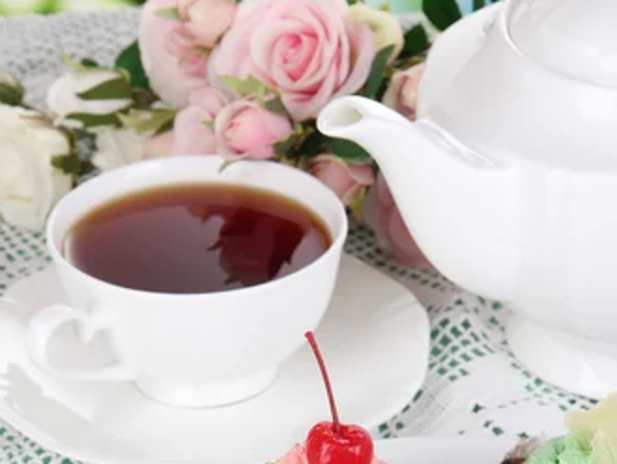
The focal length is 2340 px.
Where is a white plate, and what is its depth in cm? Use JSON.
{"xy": [206, 436], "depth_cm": 76.1}
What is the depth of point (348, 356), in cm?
79.9
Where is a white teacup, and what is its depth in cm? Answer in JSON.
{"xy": [191, 322], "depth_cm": 75.0}
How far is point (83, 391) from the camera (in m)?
0.780
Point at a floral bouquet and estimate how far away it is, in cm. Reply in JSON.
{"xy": [210, 92], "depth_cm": 83.5}
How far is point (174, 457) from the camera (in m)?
0.746
